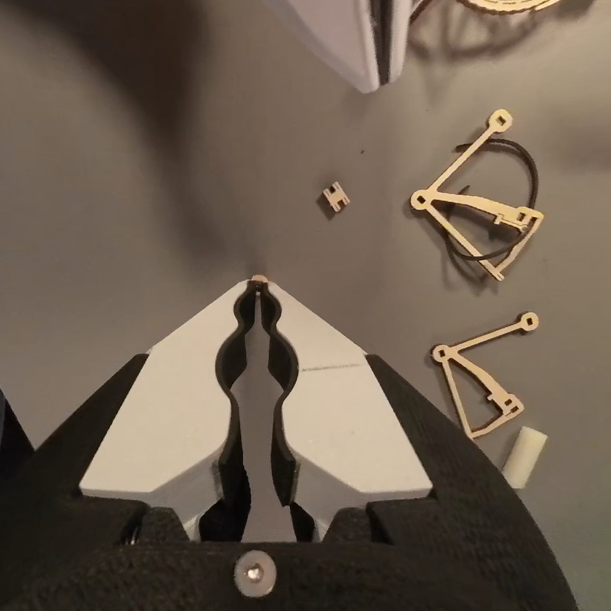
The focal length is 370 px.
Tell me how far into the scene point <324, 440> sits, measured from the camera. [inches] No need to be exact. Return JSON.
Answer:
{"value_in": 3}
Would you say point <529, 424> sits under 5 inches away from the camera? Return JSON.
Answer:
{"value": false}
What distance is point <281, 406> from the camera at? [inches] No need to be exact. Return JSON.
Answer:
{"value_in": 3}
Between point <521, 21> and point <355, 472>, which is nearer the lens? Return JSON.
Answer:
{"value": "point <355, 472>"}
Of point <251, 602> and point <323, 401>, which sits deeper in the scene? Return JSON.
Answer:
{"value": "point <323, 401>"}
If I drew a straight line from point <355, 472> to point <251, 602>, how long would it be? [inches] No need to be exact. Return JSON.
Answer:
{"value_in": 1}
